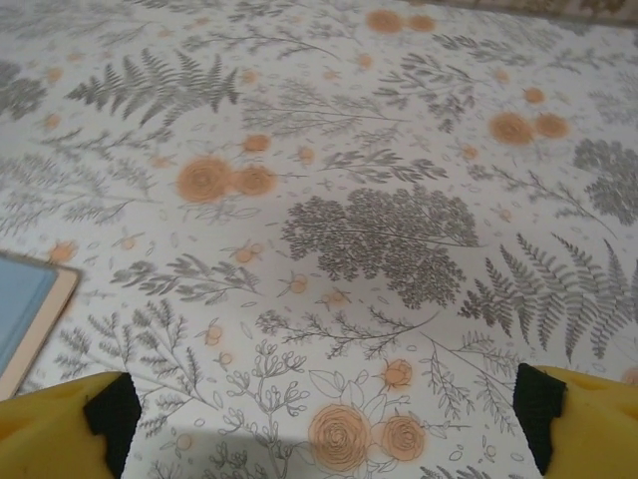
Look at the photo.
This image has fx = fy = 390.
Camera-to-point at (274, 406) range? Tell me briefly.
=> Looks like 0.253 m.
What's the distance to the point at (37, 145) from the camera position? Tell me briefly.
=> Looks like 0.331 m.
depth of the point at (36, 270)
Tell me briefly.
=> Depth: 0.274 m.
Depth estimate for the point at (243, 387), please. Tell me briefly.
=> Roughly 0.257 m.
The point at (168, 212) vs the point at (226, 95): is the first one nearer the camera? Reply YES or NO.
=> YES
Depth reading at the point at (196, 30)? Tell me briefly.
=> Around 0.400 m.
